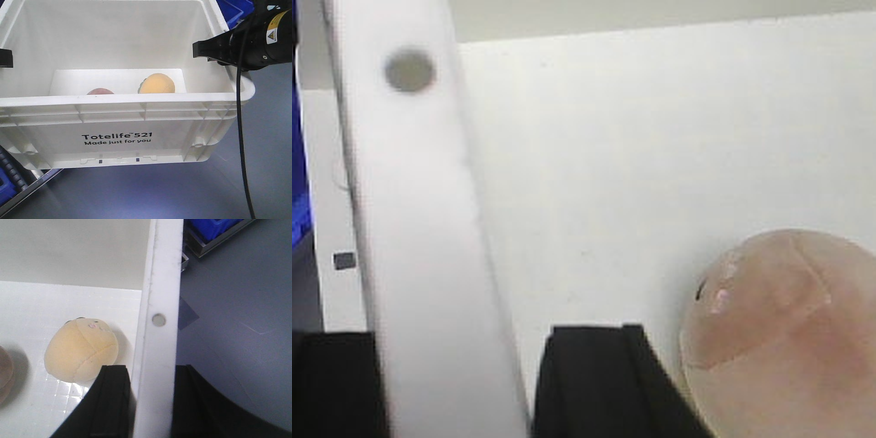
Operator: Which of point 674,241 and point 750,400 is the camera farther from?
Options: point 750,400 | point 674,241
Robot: point 674,241
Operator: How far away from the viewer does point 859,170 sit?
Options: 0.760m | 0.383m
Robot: 0.383m
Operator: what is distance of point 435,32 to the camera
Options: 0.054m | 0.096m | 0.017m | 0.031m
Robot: 0.096m
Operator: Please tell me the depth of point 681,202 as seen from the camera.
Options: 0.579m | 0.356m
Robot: 0.356m
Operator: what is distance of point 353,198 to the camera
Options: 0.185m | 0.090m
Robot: 0.090m
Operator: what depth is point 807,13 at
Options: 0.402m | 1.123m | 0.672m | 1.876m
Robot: 0.402m
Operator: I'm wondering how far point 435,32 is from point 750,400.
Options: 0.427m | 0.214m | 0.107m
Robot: 0.214m
